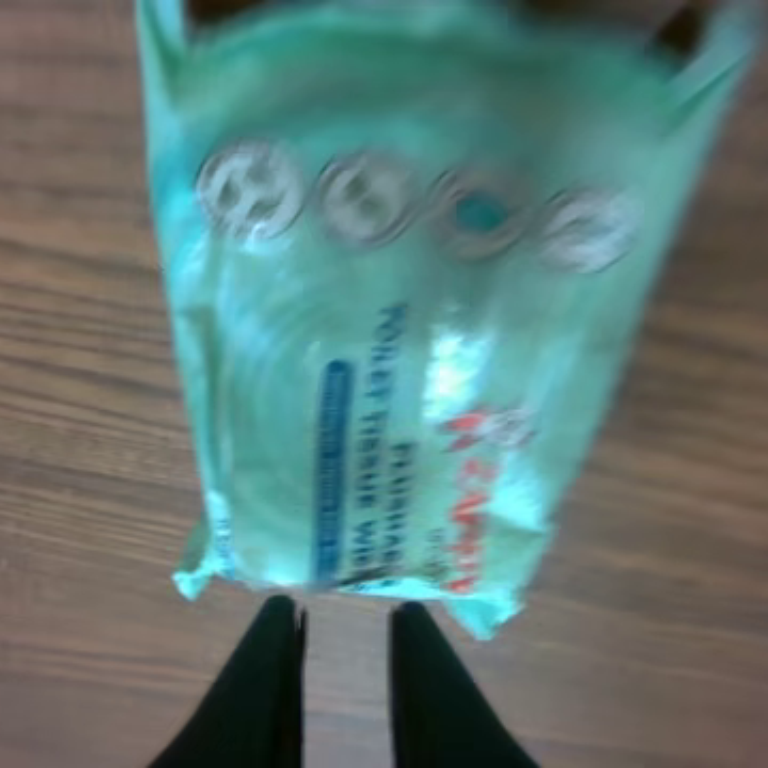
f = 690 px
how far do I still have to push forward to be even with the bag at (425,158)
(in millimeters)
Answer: 20
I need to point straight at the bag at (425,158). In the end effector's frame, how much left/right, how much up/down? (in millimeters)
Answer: right by 8, then up by 60
